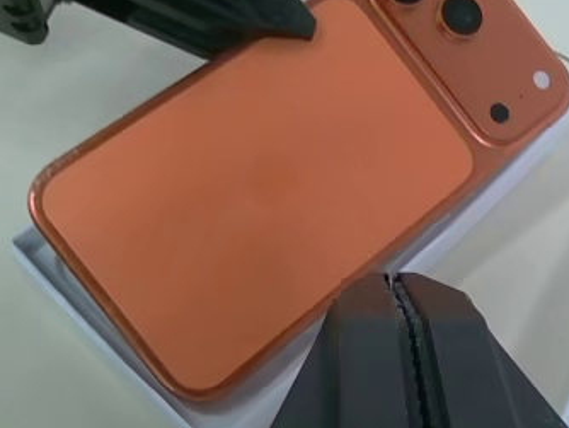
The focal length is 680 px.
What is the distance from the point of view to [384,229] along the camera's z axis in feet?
0.586

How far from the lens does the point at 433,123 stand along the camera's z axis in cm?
19.1

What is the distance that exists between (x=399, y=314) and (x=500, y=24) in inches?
6.04

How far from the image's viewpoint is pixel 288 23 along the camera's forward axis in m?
0.178

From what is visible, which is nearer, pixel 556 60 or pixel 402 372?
pixel 402 372

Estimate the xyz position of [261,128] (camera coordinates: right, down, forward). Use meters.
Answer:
(-0.006, -0.022, 0.174)

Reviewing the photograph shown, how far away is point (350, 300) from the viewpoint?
8.4cm

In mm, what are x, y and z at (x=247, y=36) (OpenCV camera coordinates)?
(-9, -47, 181)

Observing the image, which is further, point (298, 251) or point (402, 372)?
point (298, 251)

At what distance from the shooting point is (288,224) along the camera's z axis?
0.169 metres

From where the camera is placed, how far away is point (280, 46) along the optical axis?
0.181 m

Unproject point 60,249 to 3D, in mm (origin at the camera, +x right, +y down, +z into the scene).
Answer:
(-53, 9, 162)

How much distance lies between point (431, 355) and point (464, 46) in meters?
0.149

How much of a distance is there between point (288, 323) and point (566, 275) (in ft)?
0.353

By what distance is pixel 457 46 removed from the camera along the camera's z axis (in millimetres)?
198

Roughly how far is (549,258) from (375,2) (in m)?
0.101

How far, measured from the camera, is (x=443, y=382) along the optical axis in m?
0.066

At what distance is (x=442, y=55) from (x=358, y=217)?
5.8 centimetres

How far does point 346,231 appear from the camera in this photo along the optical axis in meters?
0.173

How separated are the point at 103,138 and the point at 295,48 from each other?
0.055 m
